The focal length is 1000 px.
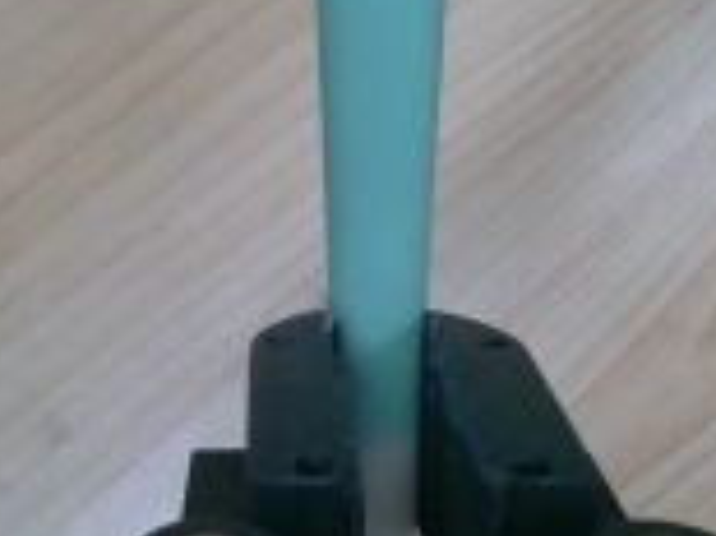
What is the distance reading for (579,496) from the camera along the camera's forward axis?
0.076 metres

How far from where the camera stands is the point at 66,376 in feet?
0.659

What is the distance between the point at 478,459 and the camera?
0.263 feet

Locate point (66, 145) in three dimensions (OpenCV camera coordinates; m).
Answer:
(-0.065, -0.027, 0.221)

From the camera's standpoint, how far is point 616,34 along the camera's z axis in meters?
0.232

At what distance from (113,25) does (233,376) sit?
0.090 meters

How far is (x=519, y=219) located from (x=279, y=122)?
0.056m

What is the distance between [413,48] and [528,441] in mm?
33

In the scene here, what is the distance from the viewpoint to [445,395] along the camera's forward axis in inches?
3.57

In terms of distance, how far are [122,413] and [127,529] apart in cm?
2.3

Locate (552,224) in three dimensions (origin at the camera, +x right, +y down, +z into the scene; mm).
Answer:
(40, -9, 215)

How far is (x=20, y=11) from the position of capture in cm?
23.3

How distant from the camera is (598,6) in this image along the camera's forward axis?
0.771 ft

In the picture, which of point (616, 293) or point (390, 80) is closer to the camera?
point (390, 80)

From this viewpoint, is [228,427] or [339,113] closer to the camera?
[339,113]

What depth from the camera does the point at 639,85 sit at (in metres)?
0.228

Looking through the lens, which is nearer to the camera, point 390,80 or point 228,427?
point 390,80

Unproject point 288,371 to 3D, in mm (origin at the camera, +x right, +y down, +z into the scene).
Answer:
(-7, 10, 92)

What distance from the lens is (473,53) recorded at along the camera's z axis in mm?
230

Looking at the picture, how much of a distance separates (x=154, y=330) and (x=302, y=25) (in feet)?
0.260

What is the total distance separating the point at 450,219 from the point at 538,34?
0.050 meters
